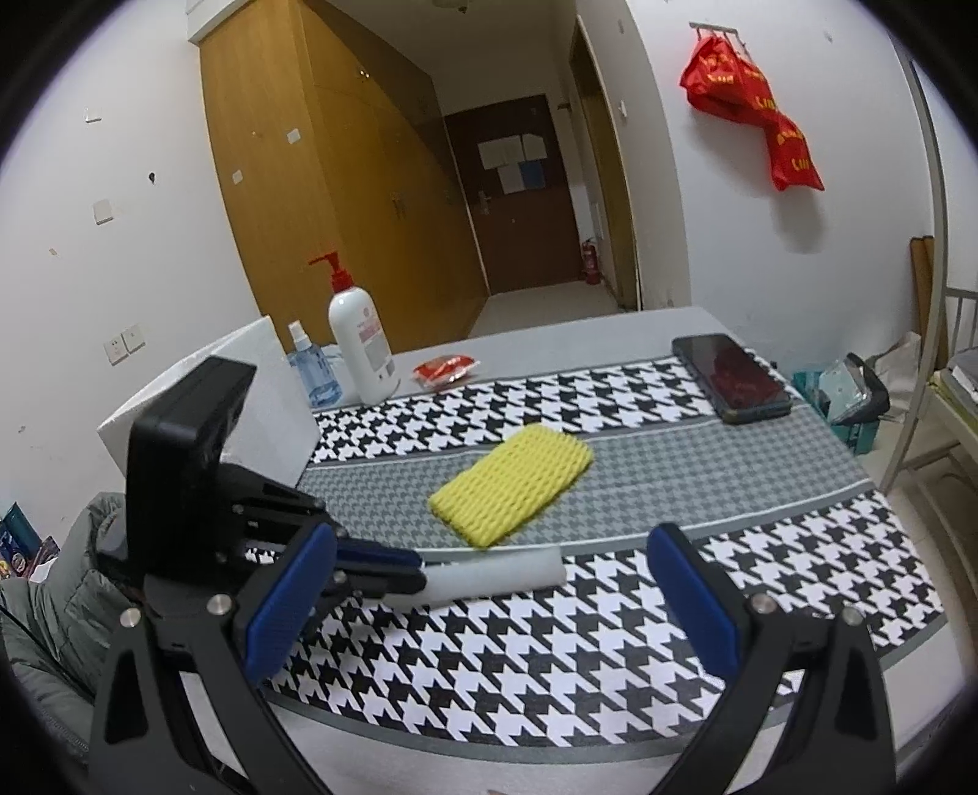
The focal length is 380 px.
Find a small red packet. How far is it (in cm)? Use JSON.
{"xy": [439, 371], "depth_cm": 43.8}
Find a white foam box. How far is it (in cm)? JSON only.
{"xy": [273, 440], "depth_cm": 32.4}
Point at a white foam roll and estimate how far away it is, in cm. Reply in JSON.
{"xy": [494, 572], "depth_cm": 20.0}
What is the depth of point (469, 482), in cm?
27.2
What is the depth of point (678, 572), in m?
0.08
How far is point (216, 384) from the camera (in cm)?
13.0
